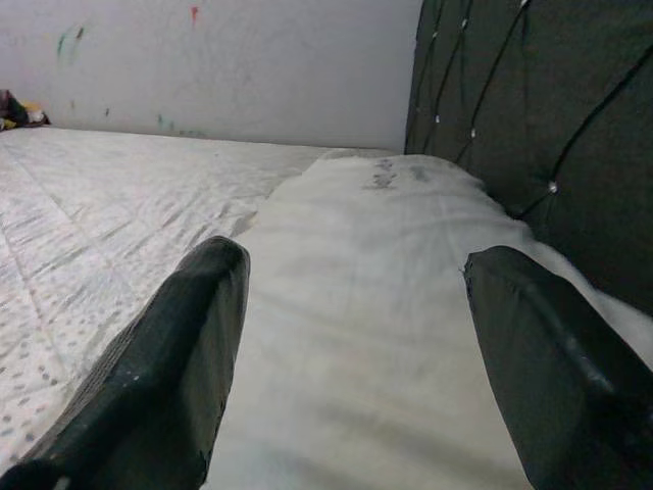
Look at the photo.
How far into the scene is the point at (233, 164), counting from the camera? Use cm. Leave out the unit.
109.8
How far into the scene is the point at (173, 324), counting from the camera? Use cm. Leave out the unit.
6.3
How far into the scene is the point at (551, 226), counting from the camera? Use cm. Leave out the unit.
40.1
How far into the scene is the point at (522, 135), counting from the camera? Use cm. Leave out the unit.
47.5
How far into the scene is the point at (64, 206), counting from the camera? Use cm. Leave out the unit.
74.6
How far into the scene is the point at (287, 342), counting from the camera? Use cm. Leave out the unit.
22.4
